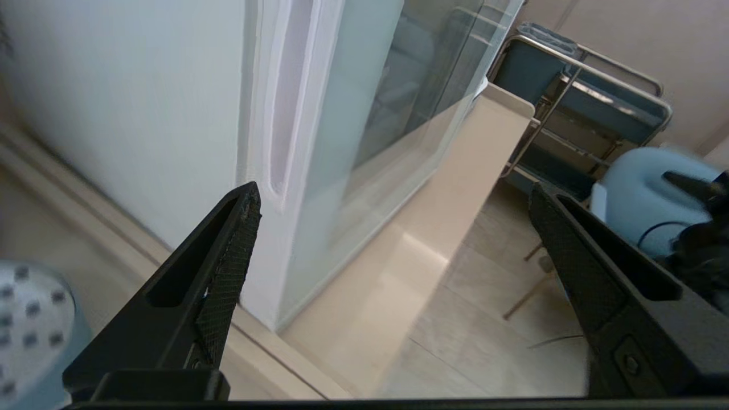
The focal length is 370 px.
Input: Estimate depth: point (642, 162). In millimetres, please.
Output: 1623 millimetres, roughly.
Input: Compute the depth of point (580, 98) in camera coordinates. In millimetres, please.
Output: The camera is 1885 millimetres from point (580, 98).
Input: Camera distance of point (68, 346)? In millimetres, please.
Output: The depth is 265 millimetres.
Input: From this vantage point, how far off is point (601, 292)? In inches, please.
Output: Point (601, 292) sits about 3.4 inches away.
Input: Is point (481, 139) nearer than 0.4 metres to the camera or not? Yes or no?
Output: No.
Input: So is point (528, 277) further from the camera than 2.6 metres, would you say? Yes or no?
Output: No.
